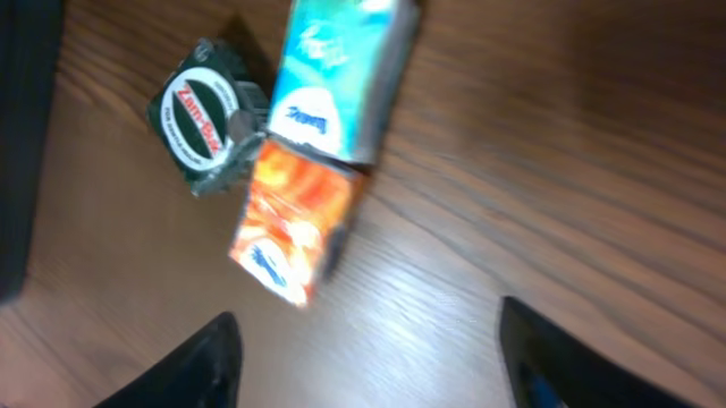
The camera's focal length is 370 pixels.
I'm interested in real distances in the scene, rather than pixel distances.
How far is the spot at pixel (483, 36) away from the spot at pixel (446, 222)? approximately 86 millimetres
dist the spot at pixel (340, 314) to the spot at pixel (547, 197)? approximately 126 millimetres
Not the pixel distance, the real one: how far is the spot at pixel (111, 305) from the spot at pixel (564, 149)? approximately 344 millimetres
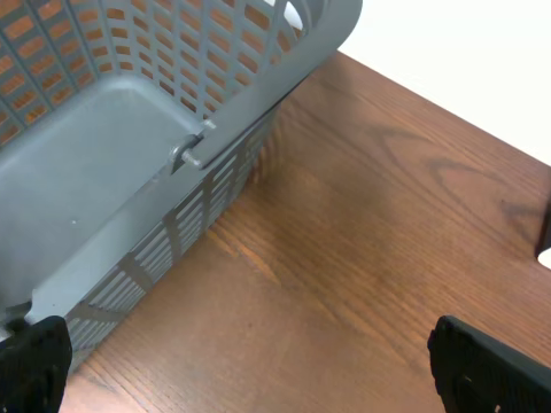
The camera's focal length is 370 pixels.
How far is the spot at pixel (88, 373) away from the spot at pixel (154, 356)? approximately 66 millimetres
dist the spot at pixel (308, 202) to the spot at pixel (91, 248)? approximately 352 millimetres
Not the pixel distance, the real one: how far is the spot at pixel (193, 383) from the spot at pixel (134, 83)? approximately 360 millimetres
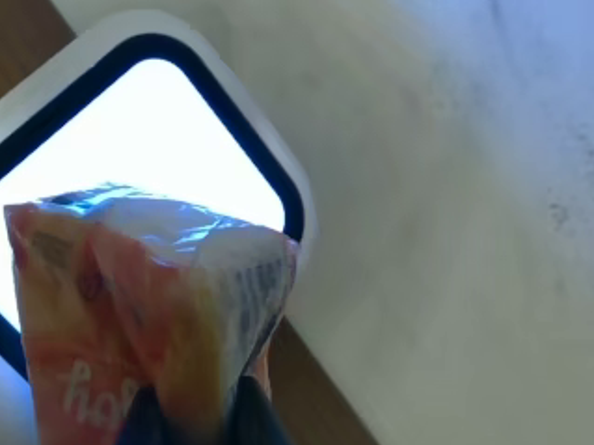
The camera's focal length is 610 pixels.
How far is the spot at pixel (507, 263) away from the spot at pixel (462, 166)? approximately 40 millimetres
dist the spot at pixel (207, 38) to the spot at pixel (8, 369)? approximately 134 millimetres
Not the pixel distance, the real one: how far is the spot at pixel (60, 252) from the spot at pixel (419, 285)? approximately 173 millimetres
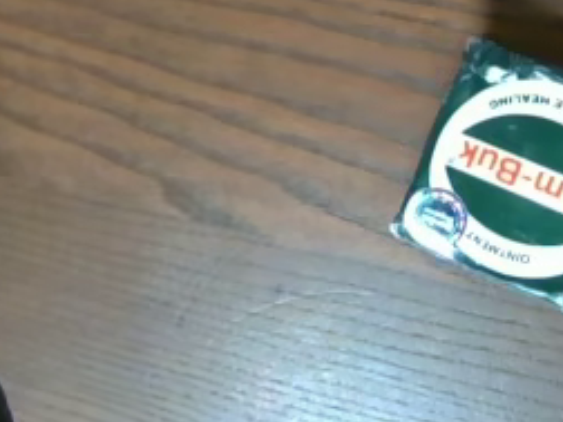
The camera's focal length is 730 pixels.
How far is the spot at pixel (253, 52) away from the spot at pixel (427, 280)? approximately 95 millimetres
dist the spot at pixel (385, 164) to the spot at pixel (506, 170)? approximately 47 millimetres
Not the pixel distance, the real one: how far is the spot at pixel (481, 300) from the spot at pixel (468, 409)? approximately 36 millimetres
